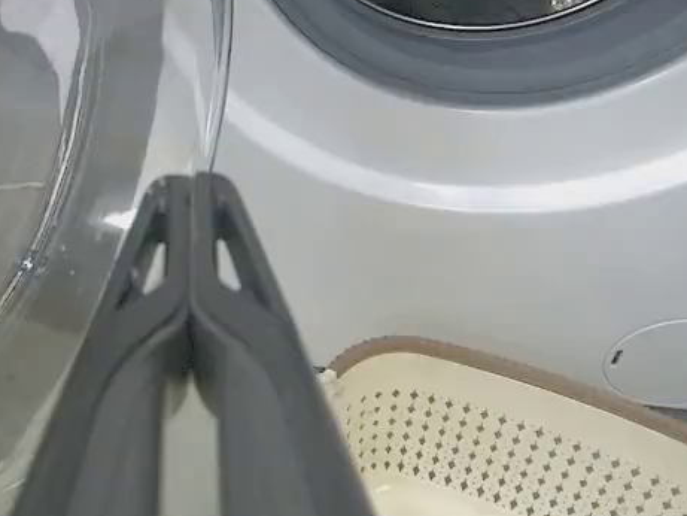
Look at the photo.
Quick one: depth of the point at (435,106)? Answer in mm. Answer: 515 millimeters
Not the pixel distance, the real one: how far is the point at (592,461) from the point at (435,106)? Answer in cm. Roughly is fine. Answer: 28 centimeters
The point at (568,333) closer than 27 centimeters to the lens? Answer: no
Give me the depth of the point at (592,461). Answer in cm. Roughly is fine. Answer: 58 centimeters
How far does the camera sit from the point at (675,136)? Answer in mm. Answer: 520 millimeters
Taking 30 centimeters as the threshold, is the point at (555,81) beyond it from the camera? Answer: yes
